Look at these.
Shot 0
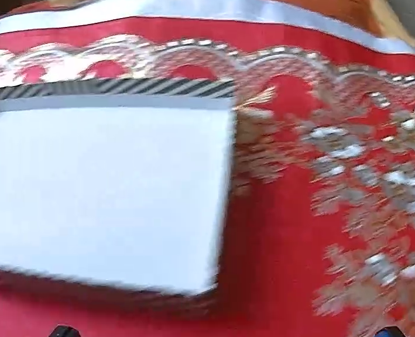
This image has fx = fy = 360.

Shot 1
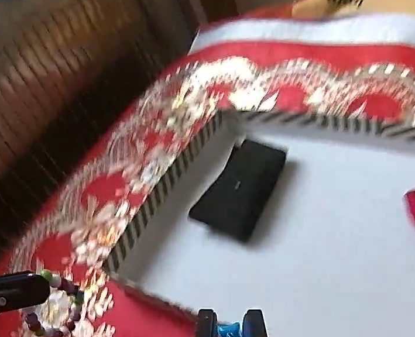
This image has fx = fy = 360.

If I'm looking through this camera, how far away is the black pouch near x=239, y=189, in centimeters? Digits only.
31.8
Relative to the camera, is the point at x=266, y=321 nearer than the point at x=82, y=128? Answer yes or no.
Yes.
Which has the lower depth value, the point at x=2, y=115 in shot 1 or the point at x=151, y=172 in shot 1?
point at x=151, y=172 in shot 1
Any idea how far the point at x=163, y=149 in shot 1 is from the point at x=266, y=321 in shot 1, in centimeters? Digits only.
27.5
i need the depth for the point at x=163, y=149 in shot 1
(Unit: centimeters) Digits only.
46.3
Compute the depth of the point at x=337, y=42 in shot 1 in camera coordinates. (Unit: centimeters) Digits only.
43.1
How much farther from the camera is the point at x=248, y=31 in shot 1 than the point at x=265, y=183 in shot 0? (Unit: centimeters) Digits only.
20.9
